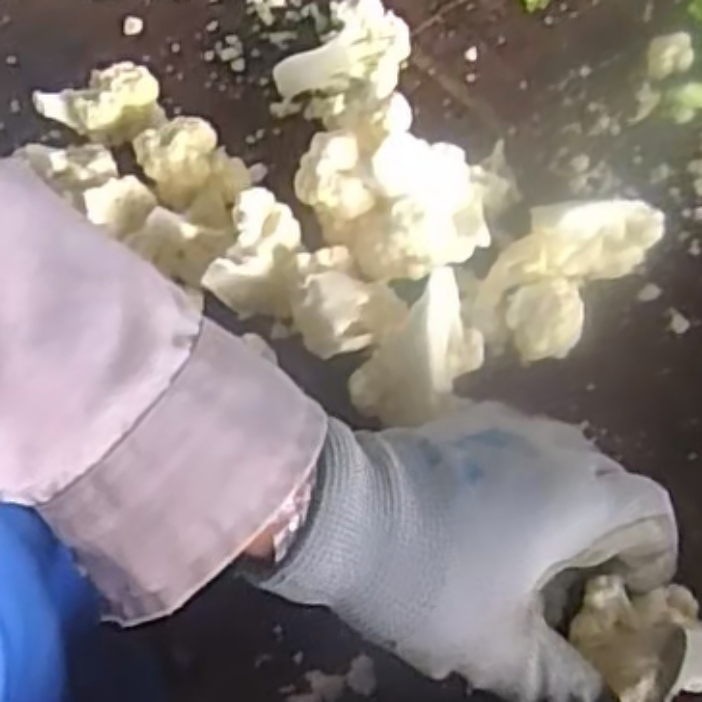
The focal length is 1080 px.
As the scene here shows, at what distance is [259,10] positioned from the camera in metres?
0.568

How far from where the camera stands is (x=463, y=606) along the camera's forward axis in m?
0.318

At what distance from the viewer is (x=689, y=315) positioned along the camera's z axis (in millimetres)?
461

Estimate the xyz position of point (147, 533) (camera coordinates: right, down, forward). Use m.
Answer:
(-0.058, 0.052, 0.306)

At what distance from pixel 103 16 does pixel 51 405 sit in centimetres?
35.1

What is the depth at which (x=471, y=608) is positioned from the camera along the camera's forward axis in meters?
0.319

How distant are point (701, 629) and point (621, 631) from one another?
3.0 centimetres

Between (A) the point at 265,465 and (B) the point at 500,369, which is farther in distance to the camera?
(B) the point at 500,369

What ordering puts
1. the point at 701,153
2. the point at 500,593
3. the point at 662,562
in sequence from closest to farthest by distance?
1. the point at 500,593
2. the point at 662,562
3. the point at 701,153

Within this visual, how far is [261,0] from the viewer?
57.1 cm

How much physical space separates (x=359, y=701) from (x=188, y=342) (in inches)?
6.31

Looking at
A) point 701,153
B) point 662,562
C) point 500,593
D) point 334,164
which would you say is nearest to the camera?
point 500,593

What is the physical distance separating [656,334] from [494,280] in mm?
74

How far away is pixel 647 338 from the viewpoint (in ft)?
1.507

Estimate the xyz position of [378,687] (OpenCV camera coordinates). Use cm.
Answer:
(1.0, 12.3, 39.1)

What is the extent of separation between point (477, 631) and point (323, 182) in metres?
0.209

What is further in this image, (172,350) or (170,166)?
(170,166)

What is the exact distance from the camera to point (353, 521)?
1.024 ft

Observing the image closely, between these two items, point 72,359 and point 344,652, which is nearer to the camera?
point 72,359

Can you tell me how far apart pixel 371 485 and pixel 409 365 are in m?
0.112

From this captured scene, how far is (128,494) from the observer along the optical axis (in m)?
0.302

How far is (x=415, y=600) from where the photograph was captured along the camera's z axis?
318 mm

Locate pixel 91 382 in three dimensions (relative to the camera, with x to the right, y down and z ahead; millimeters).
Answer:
(-69, 9, 288)
